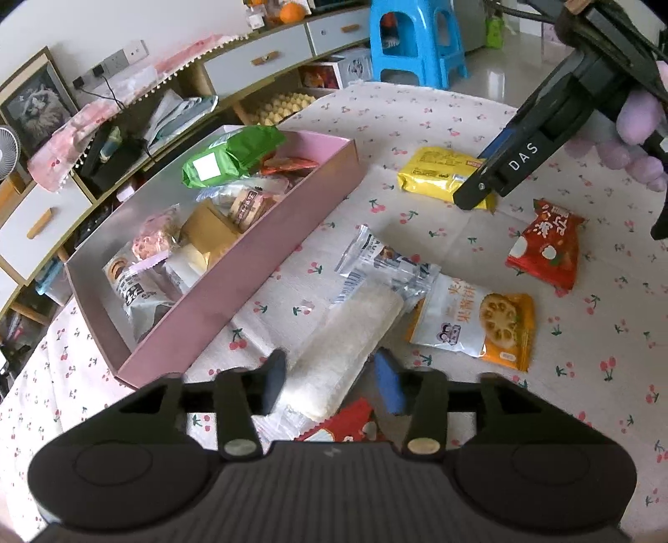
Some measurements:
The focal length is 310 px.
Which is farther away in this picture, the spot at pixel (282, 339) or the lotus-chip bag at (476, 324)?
spot at pixel (282, 339)

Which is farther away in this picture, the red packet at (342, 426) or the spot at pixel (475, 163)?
spot at pixel (475, 163)

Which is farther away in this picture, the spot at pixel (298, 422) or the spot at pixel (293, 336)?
spot at pixel (293, 336)

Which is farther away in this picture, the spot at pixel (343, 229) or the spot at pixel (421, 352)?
spot at pixel (343, 229)

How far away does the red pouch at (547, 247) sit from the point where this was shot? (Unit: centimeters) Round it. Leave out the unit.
17

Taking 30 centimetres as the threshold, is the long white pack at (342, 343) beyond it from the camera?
No

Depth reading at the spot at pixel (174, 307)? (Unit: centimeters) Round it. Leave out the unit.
17

